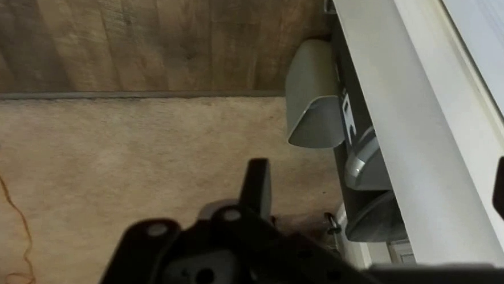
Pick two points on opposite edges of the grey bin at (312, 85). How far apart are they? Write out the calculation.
True size: about 35.4 cm
Opposite edges: (305, 41), (317, 148)
Size in pixels = sqrt((317 - 305)^2 + (148 - 41)^2) = 108 px
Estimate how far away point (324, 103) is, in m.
1.225
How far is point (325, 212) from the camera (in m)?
2.637
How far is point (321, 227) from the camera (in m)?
2.819
